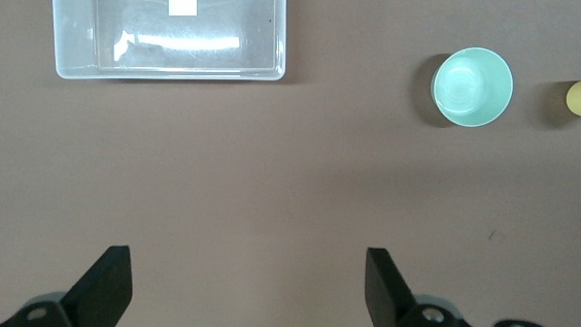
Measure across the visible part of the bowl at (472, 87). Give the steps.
True size ≈ 11.9 cm
Edge pixels: (445, 60), (501, 115)
Apparent size = √((501 − 445)² + (115 − 60)²) = 78 px
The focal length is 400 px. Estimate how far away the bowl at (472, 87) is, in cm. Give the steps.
Depth = focal length × true size ÷ apparent size = 400 × 11.9 ÷ 78 = 61.0 cm
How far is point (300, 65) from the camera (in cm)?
64.2
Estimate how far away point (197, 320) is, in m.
0.687
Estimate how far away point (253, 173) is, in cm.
66.0
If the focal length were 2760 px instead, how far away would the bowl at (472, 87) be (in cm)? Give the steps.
Depth = focal length × true size ÷ apparent size = 2760 × 11.9 ÷ 78 = 421.1 cm
